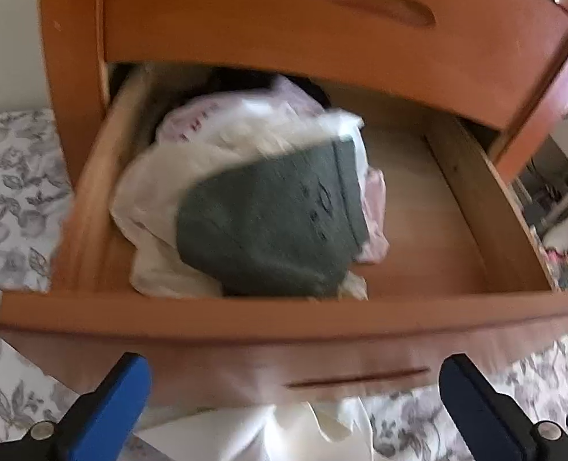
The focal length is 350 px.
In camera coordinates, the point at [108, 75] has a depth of 9.5 in.
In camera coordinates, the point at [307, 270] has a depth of 8.4 in.
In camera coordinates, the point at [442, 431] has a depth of 14.5 in.
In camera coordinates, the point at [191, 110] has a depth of 10.8 in.
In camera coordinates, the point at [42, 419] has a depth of 11.2 in.
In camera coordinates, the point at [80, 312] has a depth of 4.6 in.
